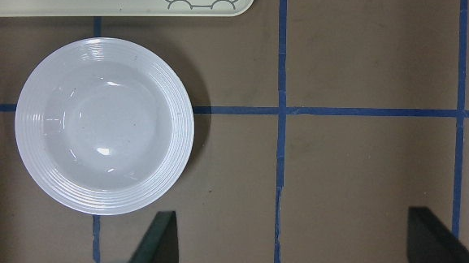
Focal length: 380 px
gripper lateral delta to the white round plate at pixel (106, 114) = 9 inches to the left
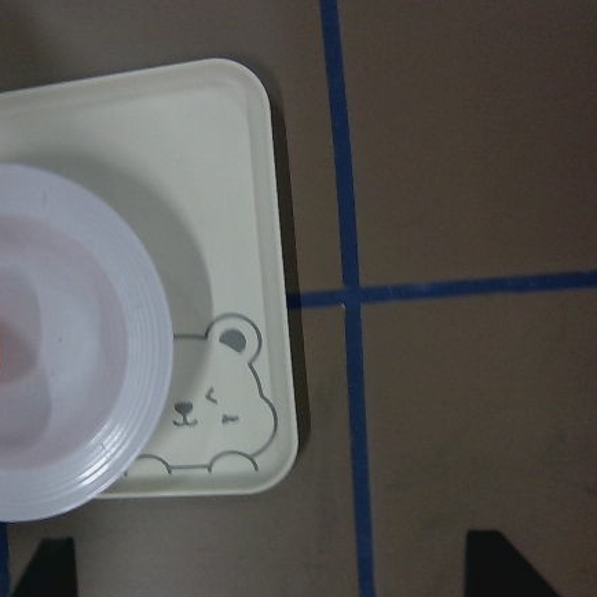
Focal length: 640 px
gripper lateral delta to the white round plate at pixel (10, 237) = 6 inches to the left
